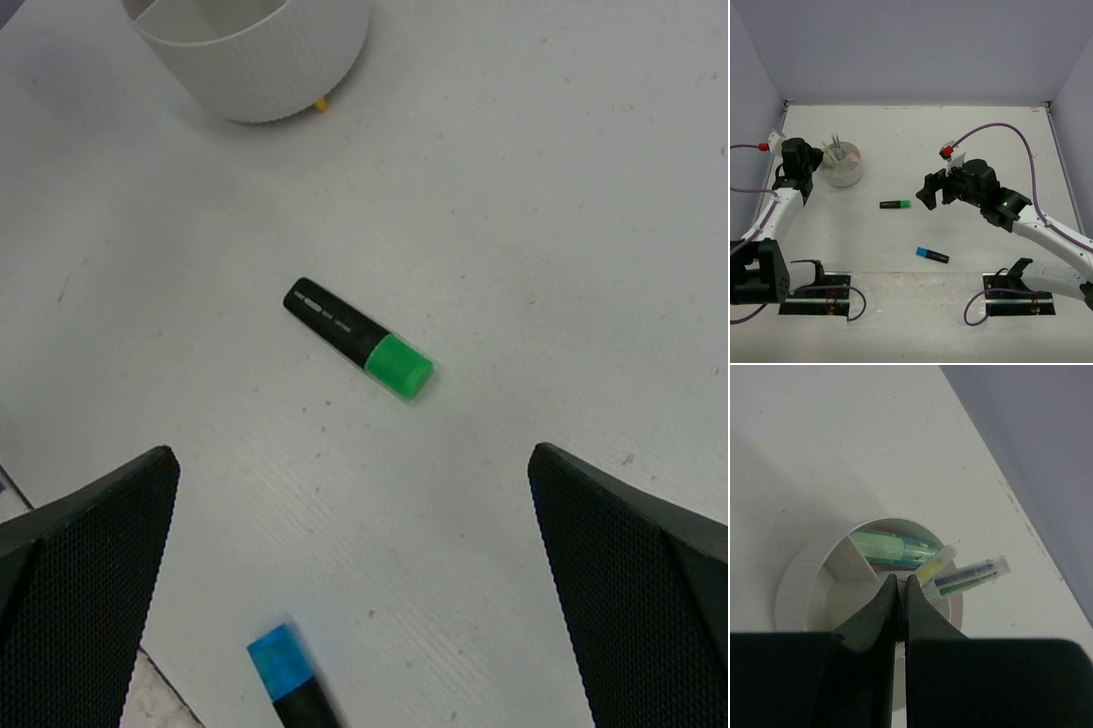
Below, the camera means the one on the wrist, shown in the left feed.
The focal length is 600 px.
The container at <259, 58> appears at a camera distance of 13.9 inches.
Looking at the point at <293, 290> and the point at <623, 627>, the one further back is the point at <293, 290>.
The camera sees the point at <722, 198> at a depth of 13.1 inches.
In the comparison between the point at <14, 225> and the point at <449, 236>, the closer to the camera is the point at <449, 236>.
